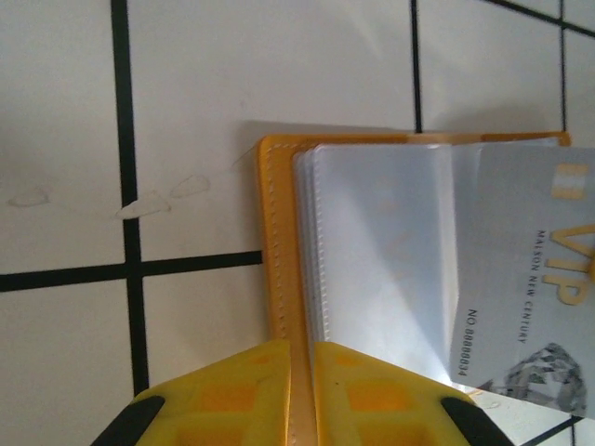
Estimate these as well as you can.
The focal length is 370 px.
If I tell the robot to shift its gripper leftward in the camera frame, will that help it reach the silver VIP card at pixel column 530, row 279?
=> No.
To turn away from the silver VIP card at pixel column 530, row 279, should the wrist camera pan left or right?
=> Left.
